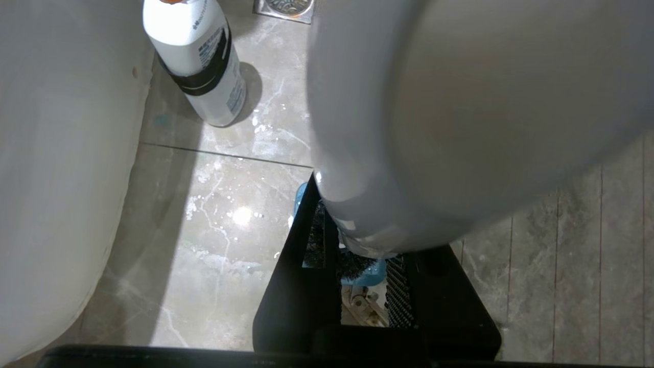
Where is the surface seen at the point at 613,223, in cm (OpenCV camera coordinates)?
(47.8, 6.7, 54.4)

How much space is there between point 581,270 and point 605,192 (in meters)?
0.14

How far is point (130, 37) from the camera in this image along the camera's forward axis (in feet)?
1.43

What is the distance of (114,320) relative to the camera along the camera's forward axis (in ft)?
1.50

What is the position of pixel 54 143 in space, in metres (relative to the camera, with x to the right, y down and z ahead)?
(-0.273, -0.039, 0.330)

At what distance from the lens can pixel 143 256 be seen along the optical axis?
470mm

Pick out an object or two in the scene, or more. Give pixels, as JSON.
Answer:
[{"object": "handle", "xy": [460, 117]}]

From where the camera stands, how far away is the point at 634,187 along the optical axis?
555 millimetres

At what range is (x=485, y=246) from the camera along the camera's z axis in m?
0.51

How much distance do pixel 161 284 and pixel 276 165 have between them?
23.6 centimetres

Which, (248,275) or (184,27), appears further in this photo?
(248,275)

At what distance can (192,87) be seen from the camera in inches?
13.49

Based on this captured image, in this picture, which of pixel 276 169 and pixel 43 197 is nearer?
pixel 43 197

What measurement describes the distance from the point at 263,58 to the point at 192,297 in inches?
14.74

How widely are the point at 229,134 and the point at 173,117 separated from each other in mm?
84

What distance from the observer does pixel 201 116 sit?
1.513 feet

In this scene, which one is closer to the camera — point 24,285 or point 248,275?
point 24,285

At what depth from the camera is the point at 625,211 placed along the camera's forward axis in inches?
21.59
